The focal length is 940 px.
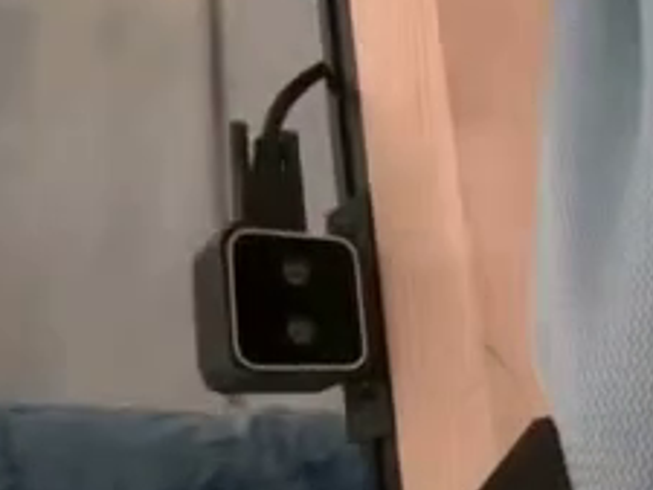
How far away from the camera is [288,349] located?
11.04 inches

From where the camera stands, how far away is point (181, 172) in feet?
7.884

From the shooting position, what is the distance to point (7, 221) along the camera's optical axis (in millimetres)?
3536

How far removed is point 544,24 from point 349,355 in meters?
0.113

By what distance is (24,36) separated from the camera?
3.575 meters

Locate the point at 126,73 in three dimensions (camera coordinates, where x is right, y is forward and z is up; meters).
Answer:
(-0.538, 2.766, 0.472)

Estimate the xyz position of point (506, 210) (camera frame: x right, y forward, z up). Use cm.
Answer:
(5.0, 25.7, 1.0)

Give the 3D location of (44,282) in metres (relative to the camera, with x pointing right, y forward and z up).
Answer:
(-0.871, 3.164, -0.125)

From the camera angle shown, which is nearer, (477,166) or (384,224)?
(477,166)

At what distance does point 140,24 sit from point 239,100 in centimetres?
67.3

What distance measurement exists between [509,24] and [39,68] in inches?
132.35

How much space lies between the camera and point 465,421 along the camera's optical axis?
0.262m

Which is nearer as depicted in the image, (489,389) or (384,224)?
(489,389)

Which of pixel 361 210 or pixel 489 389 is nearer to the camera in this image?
pixel 489 389

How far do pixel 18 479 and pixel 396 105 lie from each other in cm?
50.4

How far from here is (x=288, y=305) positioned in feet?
0.933

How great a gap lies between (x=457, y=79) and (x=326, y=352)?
9.0 centimetres

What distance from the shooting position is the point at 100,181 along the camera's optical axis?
112.56 inches

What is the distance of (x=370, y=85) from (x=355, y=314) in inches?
3.15

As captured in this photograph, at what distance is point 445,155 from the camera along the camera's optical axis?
28.1cm

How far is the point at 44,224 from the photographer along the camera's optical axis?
10.565 ft
